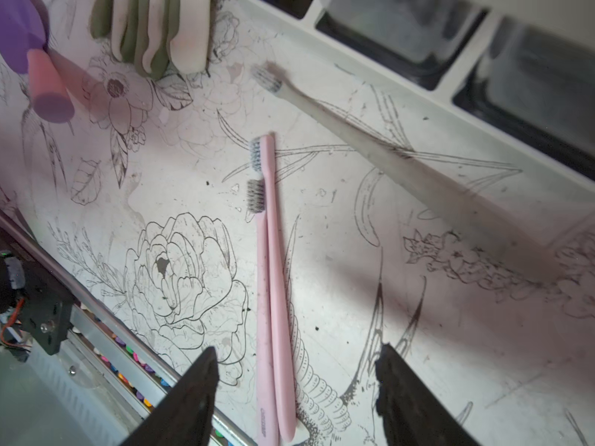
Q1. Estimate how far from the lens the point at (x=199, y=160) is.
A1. 18.8 cm

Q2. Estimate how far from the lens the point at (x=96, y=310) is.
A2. 24.9 cm

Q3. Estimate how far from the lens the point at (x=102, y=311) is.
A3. 24.6 cm

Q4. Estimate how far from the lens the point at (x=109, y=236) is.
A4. 23.5 cm

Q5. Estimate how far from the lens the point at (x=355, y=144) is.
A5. 13.7 cm

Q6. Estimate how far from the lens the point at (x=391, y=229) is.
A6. 13.9 cm

